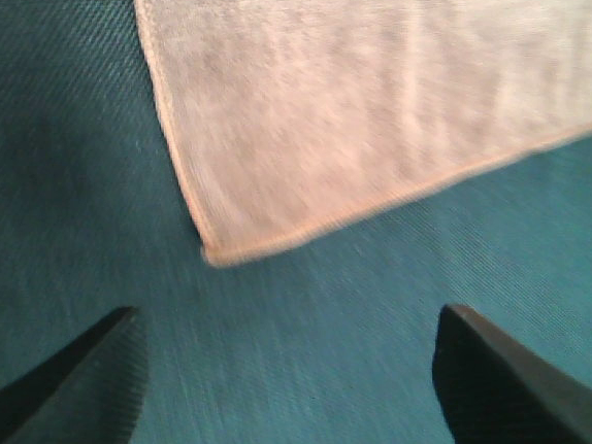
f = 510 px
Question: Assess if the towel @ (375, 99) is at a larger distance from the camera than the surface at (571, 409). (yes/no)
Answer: Yes

